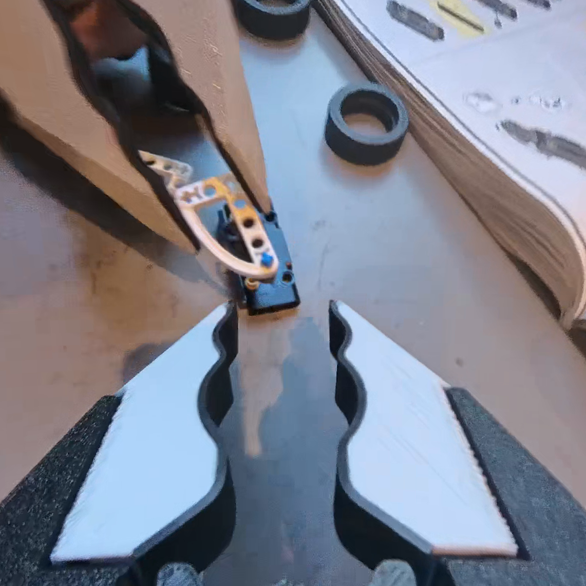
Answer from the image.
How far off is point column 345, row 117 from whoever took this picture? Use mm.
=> 244
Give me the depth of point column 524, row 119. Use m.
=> 0.223
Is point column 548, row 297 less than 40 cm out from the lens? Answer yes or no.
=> yes
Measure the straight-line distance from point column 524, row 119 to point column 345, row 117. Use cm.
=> 9.0
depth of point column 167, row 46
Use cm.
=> 13.2
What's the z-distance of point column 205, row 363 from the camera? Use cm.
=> 10.2
